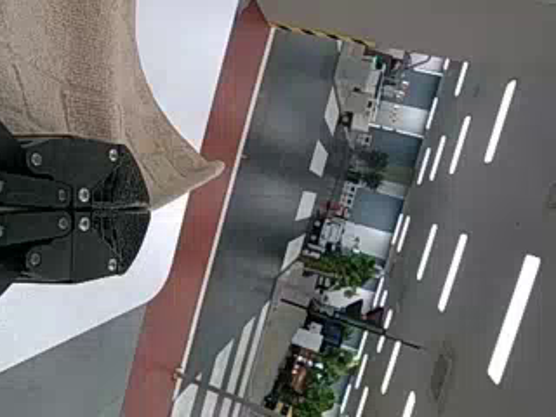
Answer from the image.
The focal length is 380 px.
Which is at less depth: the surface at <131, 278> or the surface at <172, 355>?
The surface at <131, 278>

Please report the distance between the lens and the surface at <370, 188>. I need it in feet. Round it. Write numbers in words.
Forty-nine feet

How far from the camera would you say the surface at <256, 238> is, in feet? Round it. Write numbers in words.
Fourteen feet

